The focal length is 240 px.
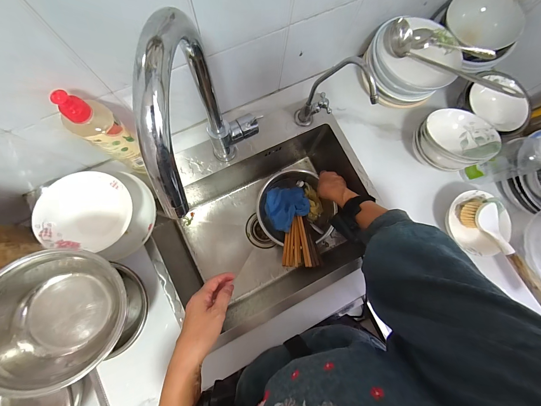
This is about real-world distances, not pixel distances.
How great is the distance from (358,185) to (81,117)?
1.738 feet

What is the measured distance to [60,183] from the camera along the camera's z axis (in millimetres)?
446

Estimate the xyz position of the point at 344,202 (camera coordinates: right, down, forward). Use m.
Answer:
(0.155, -0.002, 0.493)

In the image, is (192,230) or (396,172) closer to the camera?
(396,172)

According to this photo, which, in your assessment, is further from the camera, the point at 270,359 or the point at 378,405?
the point at 270,359

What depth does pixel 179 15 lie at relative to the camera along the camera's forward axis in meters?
0.20

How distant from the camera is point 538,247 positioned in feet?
1.60

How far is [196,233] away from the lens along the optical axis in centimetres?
69.4

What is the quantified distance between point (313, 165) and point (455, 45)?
42.6 centimetres

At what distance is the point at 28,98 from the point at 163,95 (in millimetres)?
290

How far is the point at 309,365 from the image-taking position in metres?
0.29

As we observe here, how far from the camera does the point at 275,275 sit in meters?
0.69

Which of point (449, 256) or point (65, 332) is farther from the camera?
point (65, 332)

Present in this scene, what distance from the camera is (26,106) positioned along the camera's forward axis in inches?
12.62

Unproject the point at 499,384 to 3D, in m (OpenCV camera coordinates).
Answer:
(0.165, 0.131, 0.170)

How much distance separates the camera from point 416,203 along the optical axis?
0.57 m

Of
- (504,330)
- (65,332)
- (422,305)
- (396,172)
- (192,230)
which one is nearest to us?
(504,330)

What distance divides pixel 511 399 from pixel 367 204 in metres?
0.32

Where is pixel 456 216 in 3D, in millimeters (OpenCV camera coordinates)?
(432, 32, 546)

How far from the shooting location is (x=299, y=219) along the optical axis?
0.66 m

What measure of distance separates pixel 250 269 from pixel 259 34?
56.5 cm

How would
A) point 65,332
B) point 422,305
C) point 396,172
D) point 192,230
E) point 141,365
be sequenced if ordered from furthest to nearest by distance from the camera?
1. point 192,230
2. point 396,172
3. point 141,365
4. point 65,332
5. point 422,305

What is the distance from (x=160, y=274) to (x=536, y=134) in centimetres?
90.8
